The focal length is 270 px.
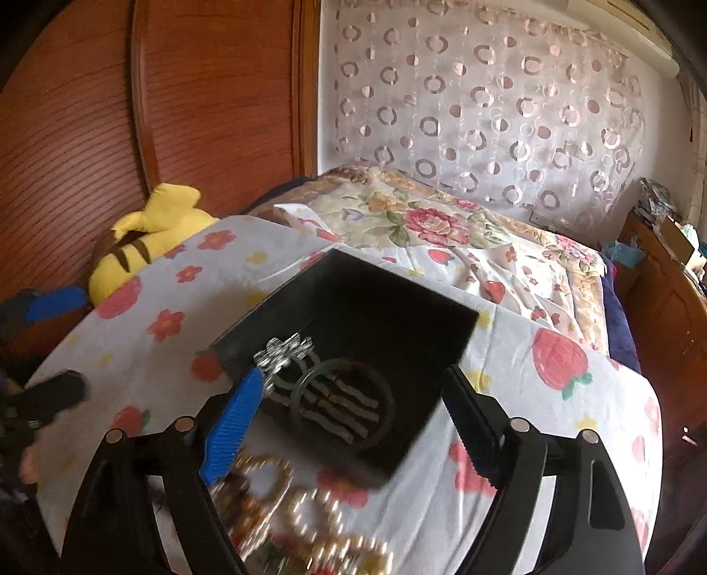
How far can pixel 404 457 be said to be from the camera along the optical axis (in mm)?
107

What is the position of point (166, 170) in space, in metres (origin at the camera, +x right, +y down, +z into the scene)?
(-0.558, -0.383, 0.611)

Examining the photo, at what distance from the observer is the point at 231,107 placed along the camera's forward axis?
2.317 feet

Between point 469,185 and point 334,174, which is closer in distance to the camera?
point 334,174

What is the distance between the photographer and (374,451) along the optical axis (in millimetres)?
157

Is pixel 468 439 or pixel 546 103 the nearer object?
pixel 468 439

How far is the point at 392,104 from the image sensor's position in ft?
5.105

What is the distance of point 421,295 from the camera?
0.189m

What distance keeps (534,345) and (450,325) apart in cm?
12.1

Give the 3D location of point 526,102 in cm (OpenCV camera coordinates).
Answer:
(110.1, -123.1, 111.1)

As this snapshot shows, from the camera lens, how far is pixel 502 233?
935mm

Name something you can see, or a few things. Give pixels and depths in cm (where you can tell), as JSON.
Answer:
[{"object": "silver hair comb", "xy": [287, 354], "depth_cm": 19.8}, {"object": "green bangle", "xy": [343, 405]}, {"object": "pearl string", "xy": [318, 522]}, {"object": "black box", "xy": [354, 336], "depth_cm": 21.8}]

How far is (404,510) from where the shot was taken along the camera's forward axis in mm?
128

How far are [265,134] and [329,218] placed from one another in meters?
0.476

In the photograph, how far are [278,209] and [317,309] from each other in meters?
0.655

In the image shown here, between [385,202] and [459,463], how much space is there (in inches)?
39.69

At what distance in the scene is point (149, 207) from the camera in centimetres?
46.5

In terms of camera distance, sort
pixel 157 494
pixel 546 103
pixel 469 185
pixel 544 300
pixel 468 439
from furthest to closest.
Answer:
pixel 469 185 > pixel 546 103 > pixel 544 300 > pixel 157 494 > pixel 468 439
